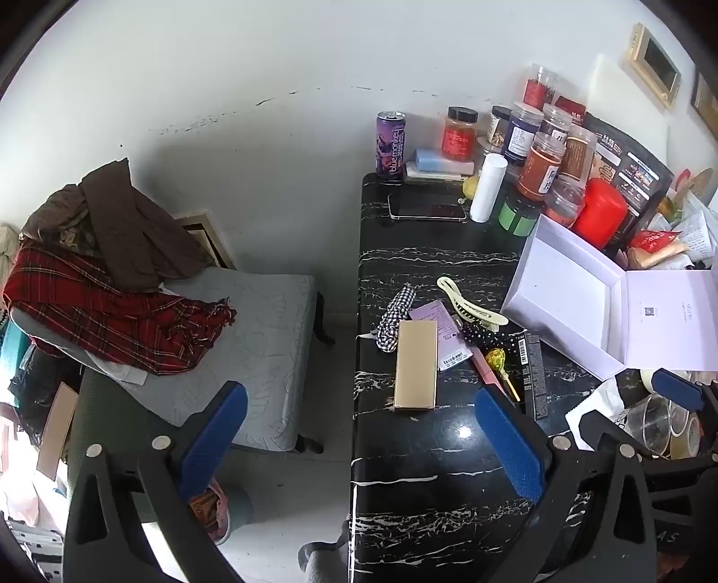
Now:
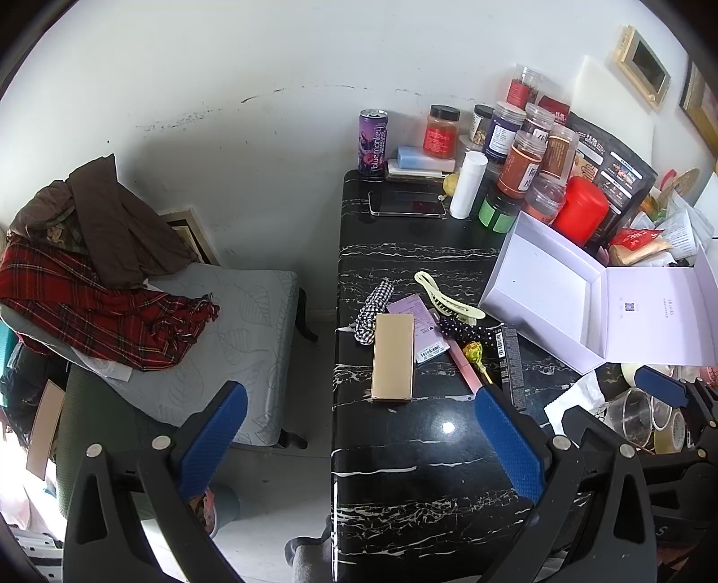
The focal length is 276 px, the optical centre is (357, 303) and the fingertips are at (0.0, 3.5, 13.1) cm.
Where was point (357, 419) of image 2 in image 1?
[378, 427]
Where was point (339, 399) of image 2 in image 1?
[359, 407]
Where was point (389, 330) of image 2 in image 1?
[412, 337]
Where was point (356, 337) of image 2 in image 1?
[378, 344]
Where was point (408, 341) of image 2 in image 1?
[431, 348]
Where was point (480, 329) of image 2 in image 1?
[503, 336]
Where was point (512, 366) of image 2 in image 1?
[535, 373]
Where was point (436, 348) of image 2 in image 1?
[459, 355]
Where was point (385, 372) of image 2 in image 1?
[408, 380]
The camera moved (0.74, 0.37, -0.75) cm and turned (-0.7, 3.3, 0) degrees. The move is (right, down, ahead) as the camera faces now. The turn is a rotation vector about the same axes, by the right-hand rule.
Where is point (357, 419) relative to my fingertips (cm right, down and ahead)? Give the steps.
Same point in image 1: (378, 427)
Lens distortion: small
Corrected for the turn = (378, 427) rotated by (0.7, -3.3, 0) degrees = (362, 423)
Shift in x = 362 − 357 = 5 px, too small to triangulate
Depth by eye ≈ 30.5 cm
Right of the camera ≈ -0.1 cm
Down from the camera ≈ 13.7 cm
Offset = (right, down, depth) − fingertips = (-0.1, 13.7, 30.5) − (0.0, 3.5, 13.1) = (-0.1, 10.2, 17.4) cm
Is that point where the fingertips would close? no
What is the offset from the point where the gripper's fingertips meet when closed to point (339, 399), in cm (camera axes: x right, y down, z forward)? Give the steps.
Same point in image 1: (359, 407)
Lens distortion: small
Corrected for the turn = (359, 407) rotated by (0.7, -3.3, 0) degrees = (343, 403)
Shift in x = 343 − 339 = 4 px, too small to triangulate
Depth by eye ≈ 31.9 cm
Right of the camera ≈ -2.3 cm
Down from the camera ≈ 11.6 cm
Offset = (right, down, depth) − fingertips = (-2.3, 11.6, 31.9) − (0.0, 3.5, 13.1) = (-2.3, 8.1, 18.8) cm
Is that point where the fingertips would close? no
